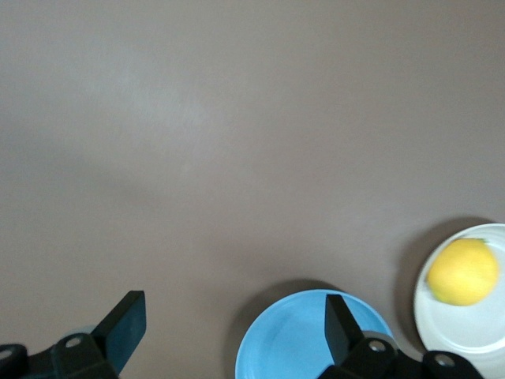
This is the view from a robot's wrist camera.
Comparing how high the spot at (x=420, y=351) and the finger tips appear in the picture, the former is lower.
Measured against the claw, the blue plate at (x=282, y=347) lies right.
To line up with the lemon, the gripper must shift right.
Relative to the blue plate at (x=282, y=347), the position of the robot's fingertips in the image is higher.
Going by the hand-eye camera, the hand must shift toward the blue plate down.
